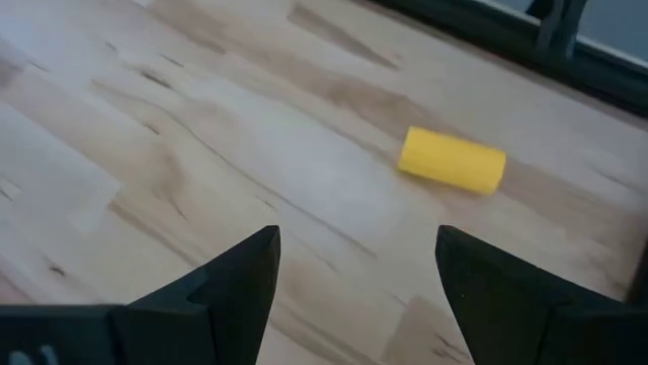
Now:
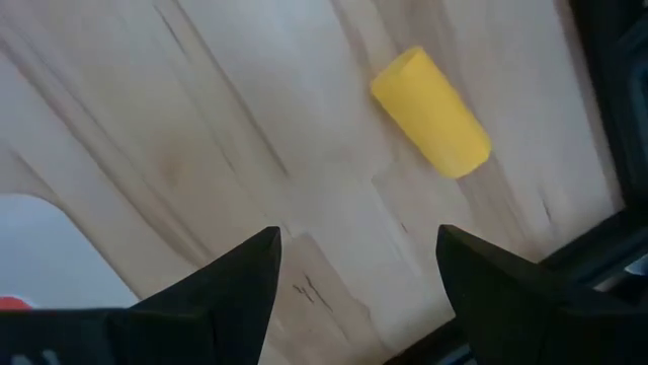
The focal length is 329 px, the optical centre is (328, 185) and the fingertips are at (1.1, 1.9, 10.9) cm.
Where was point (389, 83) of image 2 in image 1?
[405, 157]
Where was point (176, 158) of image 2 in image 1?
[296, 278]
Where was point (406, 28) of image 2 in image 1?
[400, 126]
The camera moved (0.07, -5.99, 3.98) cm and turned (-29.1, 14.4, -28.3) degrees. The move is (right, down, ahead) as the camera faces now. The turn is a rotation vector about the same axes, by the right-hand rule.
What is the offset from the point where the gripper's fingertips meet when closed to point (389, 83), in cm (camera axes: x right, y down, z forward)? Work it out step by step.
Match in image 1: (405, 157)
Lens distortion: small
With the camera's turn undone = (405, 157) rotated by (29.1, -14.4, 28.3) degrees = (377, 3)
Parallax in y = 3 - 83 = -80 px
Pixels from centre = 3 - 185 = -182 px
Depth = (focal length * move down - pixels from centre * move ahead) / parallax = (329 * (-5.99) - (-182) * 3.98) / (-80) = (-1970.71 - (-724.36)) / (-80) = -1246.35 / (-80) = 15.6 cm
Right of the camera = (x - centre x) * depth / focal length = (389 - 328) * 15.6 / 329 = 2.9 cm
Down from the camera = (y - centre y) * depth / focal length = (83 - 185) * 15.6 / 329 = -4.8 cm
From the fingertips = (right, down, depth) - fingertips = (2.9, -4.8, 15.6) - (1.1, 1.9, 10.9) = (1.8, -6.7, 4.7) cm
If I closed now, would that point be between the fingertips? no
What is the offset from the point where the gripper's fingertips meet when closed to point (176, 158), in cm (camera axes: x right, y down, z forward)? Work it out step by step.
Match in image 1: (296, 278)
Lens distortion: small
With the camera's turn undone = (296, 278) rotated by (29.1, -14.4, 28.3) degrees = (209, 63)
Parallax in y = 63 - 158 = -95 px
Pixels from centre = 63 - 185 = -122 px
Depth = (focal length * move down - pixels from centre * move ahead) / parallax = (329 * (-5.99) - (-122) * 3.98) / (-95) = (-1970.71 - (-485.56)) / (-95) = -1485.15 / (-95) = 15.6 cm
Right of the camera = (x - centre x) * depth / focal length = (176 - 328) * 15.6 / 329 = -7.2 cm
Down from the camera = (y - centre y) * depth / focal length = (158 - 185) * 15.6 / 329 = -1.3 cm
From the fingertips = (right, down, depth) - fingertips = (-7.2, -1.3, 15.6) - (1.1, 1.9, 10.9) = (-8.3, -3.2, 4.7) cm
If I closed now, would that point be between the fingertips? no
